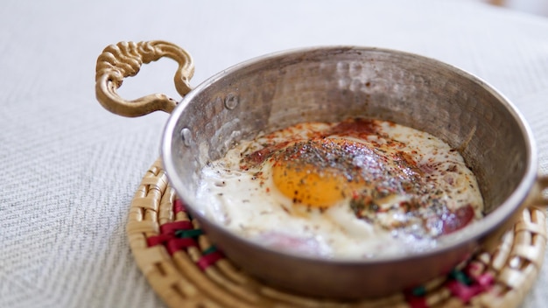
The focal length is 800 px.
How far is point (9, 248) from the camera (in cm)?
35.0
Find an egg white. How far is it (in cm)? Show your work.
Pixel: (328, 224)
Opposite edges: (202, 206), (478, 190)
Size in the image = √((478 - 202)² + (206 - 190)²) = 276 px
Actual size ≈ 11.6 cm
Distance from the camera = focal length × actual size / size in the image = 800 × 11.6 / 276 = 33.6 cm
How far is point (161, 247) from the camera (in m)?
0.33
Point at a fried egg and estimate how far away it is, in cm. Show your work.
Pixel: (342, 190)
Opposite edges: (200, 190), (479, 190)
Size in the image = 479 - 200 = 279 px
Actual size ≈ 11.9 cm
Distance from the camera = focal length × actual size / size in the image = 800 × 11.9 / 279 = 34.1 cm
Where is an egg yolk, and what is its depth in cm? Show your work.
Pixel: (319, 171)
Opposite edges: (273, 179), (369, 157)
Size in the image = √((369 - 273)² + (179 - 157)²) = 98 px
Actual size ≈ 4.3 cm
Distance from the camera = focal length × actual size / size in the image = 800 × 4.3 / 98 = 35.1 cm
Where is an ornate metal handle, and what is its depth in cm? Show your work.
Pixel: (130, 66)
Opposite edges: (95, 84), (193, 65)
Size in the image = √((193 - 95)² + (84 - 65)²) = 100 px
Actual size ≈ 4.5 cm
Distance from the camera = focal length × actual size / size in the image = 800 × 4.5 / 100 = 36.0 cm
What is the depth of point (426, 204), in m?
0.34
